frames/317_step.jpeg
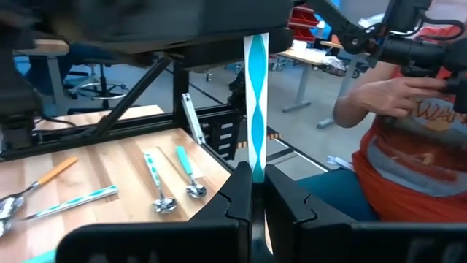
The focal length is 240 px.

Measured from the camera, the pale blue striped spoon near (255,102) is 0.097 metres away.
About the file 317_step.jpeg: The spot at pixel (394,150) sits 0.603 metres from the camera.
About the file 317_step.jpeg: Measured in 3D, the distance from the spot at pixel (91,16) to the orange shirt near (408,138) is 0.685 metres.
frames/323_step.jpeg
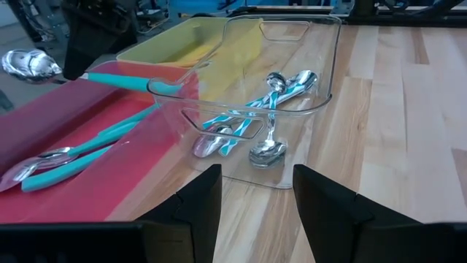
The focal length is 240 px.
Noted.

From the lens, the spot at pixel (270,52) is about 0.517 metres away.
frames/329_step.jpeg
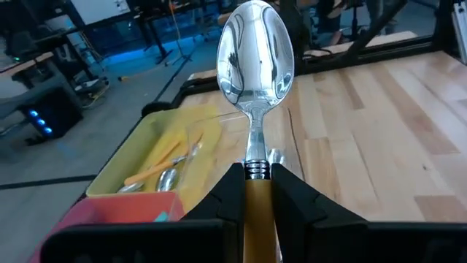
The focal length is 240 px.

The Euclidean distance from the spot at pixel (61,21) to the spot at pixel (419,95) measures 4.251 metres.
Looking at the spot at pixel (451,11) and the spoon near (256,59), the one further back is the spot at pixel (451,11).
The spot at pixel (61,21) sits 3.281 metres from the camera.
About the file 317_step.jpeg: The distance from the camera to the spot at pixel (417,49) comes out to 0.403 metres.
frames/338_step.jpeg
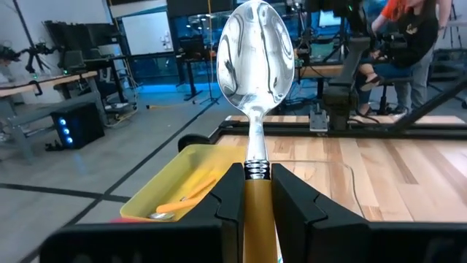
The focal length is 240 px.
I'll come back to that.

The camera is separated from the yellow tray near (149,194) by 0.435 metres.
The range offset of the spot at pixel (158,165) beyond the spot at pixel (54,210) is 0.473 metres.
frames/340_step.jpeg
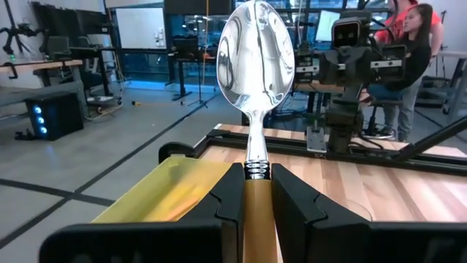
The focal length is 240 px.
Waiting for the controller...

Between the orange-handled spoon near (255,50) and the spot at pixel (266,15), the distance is 0.022 metres.
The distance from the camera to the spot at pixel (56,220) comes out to 1.485 metres.
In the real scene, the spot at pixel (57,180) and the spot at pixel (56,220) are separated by 0.526 metres, point to point.
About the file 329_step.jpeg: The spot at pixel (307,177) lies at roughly 0.380 metres from the camera.
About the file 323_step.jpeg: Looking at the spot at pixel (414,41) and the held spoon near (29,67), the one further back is the spot at pixel (414,41).
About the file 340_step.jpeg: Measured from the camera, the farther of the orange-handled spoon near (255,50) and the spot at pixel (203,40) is the spot at pixel (203,40).
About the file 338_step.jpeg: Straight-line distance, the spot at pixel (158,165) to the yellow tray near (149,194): 1.907 metres.
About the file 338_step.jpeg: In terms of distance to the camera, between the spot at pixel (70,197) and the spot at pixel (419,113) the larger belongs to the spot at pixel (70,197).
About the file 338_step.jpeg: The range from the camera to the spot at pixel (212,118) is 3.280 metres.
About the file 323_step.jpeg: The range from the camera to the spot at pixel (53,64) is 0.261 metres.
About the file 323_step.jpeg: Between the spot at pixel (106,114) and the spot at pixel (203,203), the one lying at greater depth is the spot at pixel (106,114).
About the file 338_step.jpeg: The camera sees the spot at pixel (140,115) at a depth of 3.788 metres.
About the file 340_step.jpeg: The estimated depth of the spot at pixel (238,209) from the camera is 0.065 metres.
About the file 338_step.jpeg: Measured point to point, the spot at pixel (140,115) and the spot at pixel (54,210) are 2.210 metres apart.
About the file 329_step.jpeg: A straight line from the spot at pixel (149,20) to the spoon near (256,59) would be 4.146 metres long.
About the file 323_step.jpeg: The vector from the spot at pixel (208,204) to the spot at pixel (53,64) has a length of 0.287 metres.
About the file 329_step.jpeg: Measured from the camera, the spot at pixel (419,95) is 0.467 metres away.
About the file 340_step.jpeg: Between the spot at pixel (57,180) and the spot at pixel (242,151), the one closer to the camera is the spot at pixel (242,151).
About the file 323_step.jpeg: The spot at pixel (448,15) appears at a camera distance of 0.534 metres.
